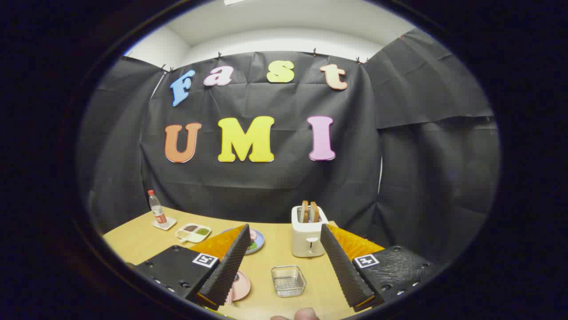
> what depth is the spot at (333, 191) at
About 81.4 cm
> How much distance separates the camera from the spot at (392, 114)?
About 65.0 cm
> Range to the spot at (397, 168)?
About 65.2 cm
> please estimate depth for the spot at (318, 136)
About 79.8 cm
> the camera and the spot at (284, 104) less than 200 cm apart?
Yes
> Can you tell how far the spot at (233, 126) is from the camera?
About 78.1 cm
